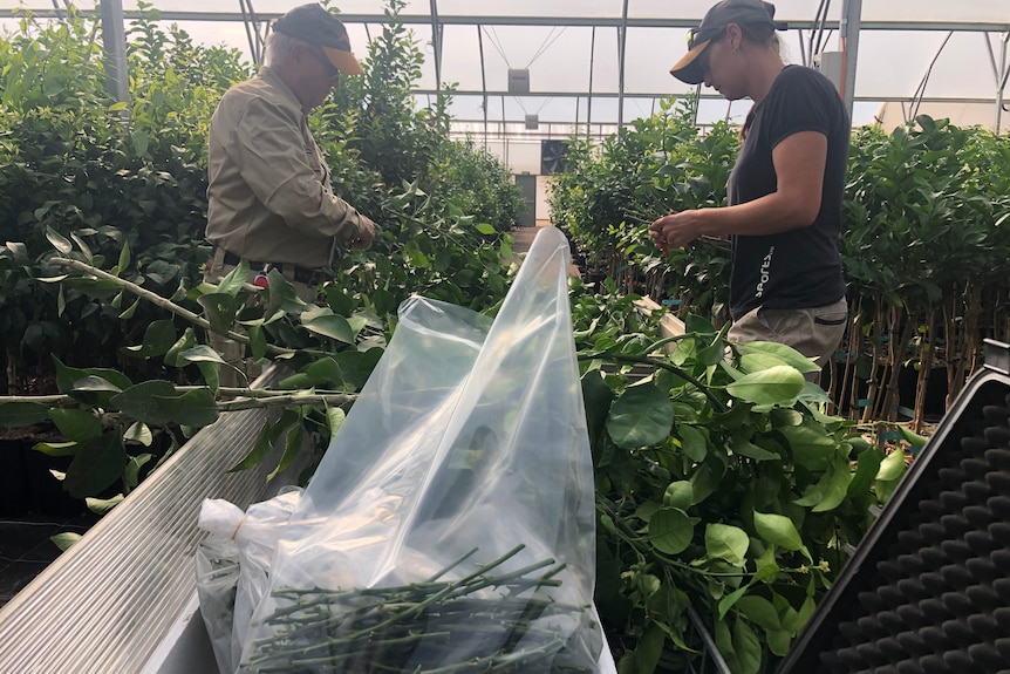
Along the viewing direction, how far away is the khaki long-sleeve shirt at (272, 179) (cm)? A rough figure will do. It's 220 centimeters away.
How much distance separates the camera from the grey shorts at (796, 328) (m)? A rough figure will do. 1.98 meters from the camera.
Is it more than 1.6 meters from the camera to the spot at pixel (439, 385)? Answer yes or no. No
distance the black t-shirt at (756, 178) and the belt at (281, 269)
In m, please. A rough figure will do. roughly 1.27 meters
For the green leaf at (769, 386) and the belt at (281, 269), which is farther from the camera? The belt lies farther out.
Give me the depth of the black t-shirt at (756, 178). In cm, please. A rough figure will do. 195 centimeters, roughly.
